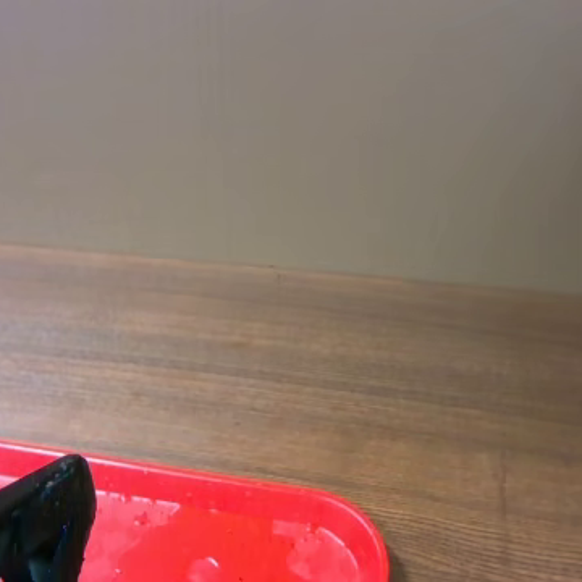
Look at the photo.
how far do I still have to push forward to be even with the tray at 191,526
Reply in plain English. Roughly 142 mm ahead of the tips.
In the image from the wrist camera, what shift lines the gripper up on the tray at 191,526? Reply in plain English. Correction is 89 mm left and 176 mm down.
